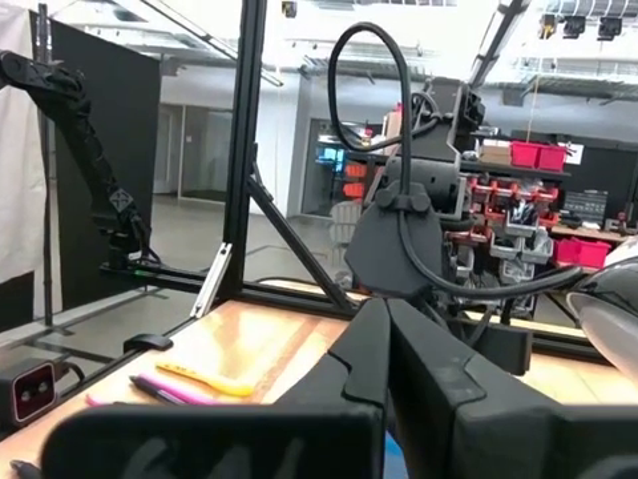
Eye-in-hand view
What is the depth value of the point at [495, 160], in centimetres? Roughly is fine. 209 centimetres
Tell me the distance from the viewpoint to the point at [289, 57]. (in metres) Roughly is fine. 4.68 metres
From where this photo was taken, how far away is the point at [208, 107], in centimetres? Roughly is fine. 471 centimetres
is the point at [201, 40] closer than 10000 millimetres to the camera Yep
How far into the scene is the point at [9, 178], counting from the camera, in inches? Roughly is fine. 84 inches
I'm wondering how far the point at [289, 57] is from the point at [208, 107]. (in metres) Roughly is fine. 1.02 metres
